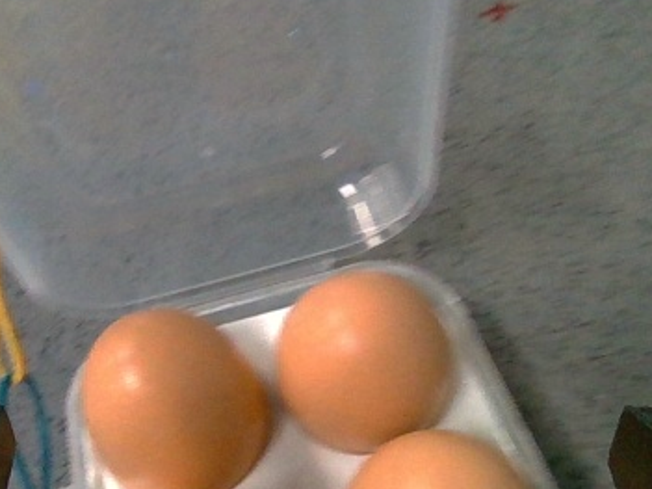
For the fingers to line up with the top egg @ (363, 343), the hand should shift eighteen millimetres to the right.
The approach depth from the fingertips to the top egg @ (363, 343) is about fifty-three millimetres.
